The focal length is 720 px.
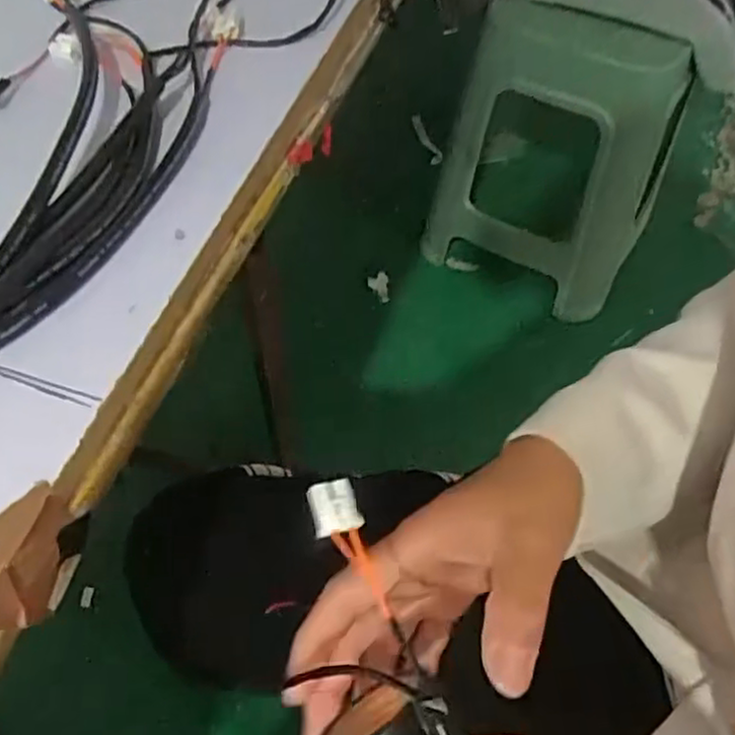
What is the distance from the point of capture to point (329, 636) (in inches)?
10.81

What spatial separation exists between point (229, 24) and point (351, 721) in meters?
0.37

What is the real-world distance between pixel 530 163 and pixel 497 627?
1.04 metres

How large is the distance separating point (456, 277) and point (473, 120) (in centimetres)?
35.2

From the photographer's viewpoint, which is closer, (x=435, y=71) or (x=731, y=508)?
(x=731, y=508)

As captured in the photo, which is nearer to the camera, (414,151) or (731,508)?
(731,508)

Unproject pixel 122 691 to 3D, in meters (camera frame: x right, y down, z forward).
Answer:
(-0.275, 0.363, 0.776)

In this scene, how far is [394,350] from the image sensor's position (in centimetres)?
143.7

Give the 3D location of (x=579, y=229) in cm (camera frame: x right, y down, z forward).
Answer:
(34.6, -22.6, 120.3)

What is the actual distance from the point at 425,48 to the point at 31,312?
3.301 feet

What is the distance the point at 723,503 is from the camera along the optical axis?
28.1 cm

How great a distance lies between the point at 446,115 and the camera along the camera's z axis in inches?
53.00

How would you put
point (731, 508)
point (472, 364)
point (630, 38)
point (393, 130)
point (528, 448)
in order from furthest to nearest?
point (472, 364) → point (393, 130) → point (630, 38) → point (528, 448) → point (731, 508)

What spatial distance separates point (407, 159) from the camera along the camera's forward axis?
4.500 feet

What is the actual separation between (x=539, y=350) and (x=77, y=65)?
114.8cm

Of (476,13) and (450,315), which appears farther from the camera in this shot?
(450,315)

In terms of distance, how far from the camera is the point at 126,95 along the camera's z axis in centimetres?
37.6

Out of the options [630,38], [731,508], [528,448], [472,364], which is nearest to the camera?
[731,508]

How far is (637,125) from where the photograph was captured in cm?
105.6

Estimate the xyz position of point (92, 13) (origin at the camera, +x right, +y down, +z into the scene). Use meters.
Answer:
(-0.162, -0.207, 0.419)

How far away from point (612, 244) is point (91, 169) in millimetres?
1089

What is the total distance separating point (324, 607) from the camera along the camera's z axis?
11.02 inches

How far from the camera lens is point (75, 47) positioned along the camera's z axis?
15.53 inches
